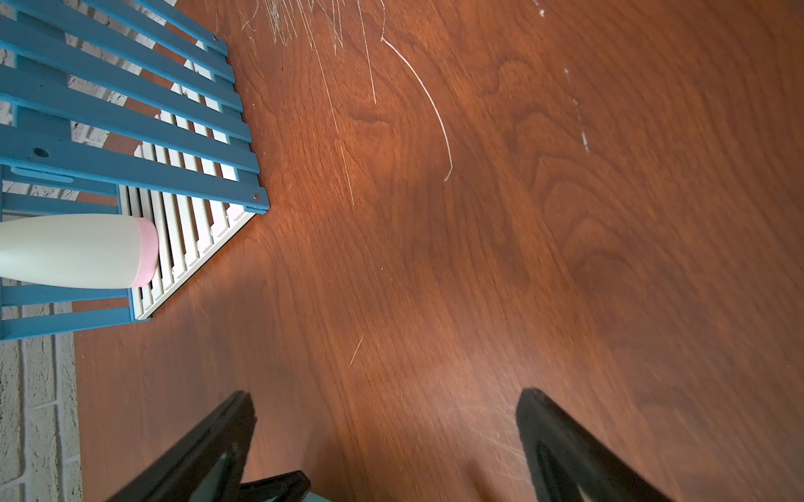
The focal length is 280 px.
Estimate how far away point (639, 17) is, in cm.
13.3
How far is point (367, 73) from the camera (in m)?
0.217
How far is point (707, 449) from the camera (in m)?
0.115
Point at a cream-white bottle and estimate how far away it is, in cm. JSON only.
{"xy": [99, 252], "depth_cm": 31.7}
